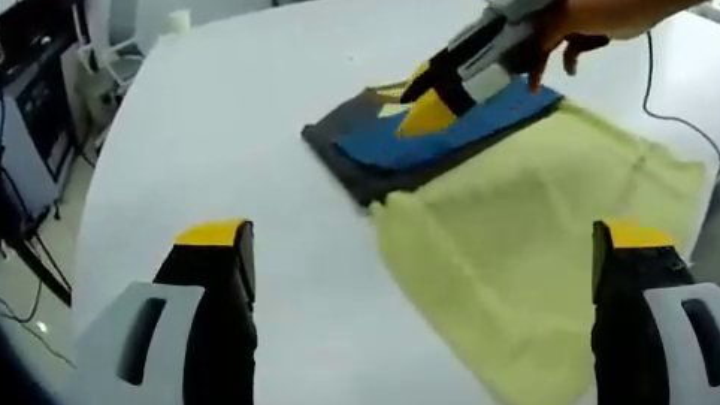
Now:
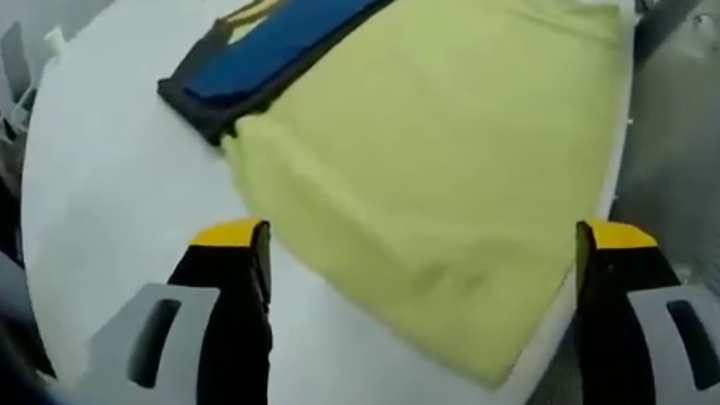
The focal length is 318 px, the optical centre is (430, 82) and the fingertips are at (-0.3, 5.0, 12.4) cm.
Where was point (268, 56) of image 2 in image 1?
[420, 144]
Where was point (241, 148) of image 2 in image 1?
[389, 219]
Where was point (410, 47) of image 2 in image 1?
[539, 169]
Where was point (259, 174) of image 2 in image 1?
[404, 246]
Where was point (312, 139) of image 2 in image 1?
[453, 229]
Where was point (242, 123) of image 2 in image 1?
[393, 198]
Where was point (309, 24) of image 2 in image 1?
[459, 126]
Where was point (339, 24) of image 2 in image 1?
[485, 134]
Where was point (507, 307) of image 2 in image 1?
[567, 378]
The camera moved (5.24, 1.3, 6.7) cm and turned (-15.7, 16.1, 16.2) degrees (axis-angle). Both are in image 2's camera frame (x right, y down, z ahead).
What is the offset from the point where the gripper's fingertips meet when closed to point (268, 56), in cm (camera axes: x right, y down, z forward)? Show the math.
In image 1: (420, 144)
Lens distortion: too large to triangulate
Depth ≈ 27.3 cm
Right of the camera ≈ -15.4 cm
Down from the camera ≈ -2.5 cm
Offset = (right, down, depth) − fingertips = (-15.4, -2.5, 27.3) − (-0.3, 5.0, 12.4) = (-15.1, -7.5, 14.9) cm
Between the fingers? no
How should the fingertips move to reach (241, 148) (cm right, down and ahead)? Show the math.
In image 1: (389, 219)
Lens distortion: too large to triangulate
Depth ≈ 19.1 cm
Right of the camera ≈ -13.3 cm
Down from the camera ≈ 4.6 cm
Offset = (right, down, depth) − fingertips = (-13.3, 4.6, 19.1) − (-0.3, 5.0, 12.4) = (-13.0, -0.4, 6.7) cm
Between the fingers? no
